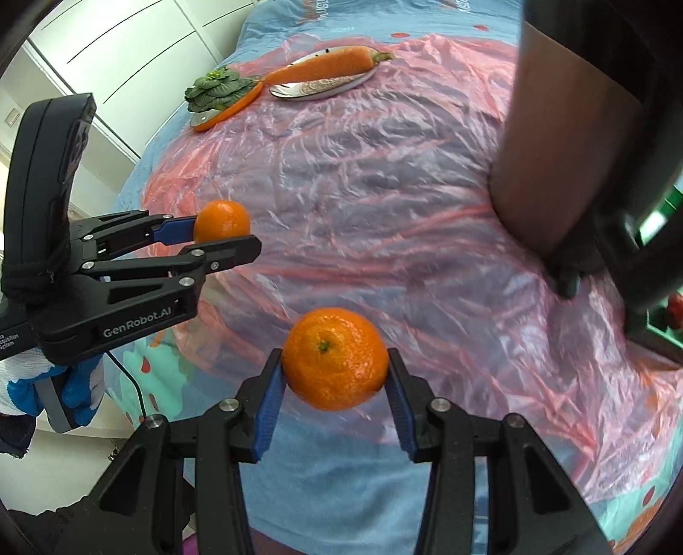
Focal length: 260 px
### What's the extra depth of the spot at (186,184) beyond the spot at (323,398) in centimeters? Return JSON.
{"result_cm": 21.4}

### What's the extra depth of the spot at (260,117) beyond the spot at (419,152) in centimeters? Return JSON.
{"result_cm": 11.8}

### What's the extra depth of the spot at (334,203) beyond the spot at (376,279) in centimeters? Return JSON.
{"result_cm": 3.6}

